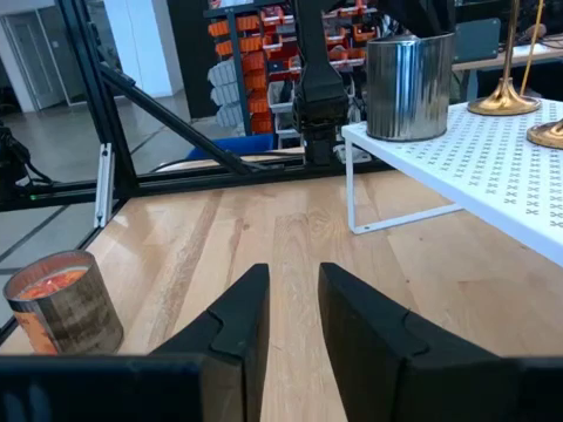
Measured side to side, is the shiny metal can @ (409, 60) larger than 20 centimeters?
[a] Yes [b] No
[b] No
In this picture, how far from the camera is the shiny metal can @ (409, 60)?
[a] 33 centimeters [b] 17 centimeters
[a] 33 centimeters
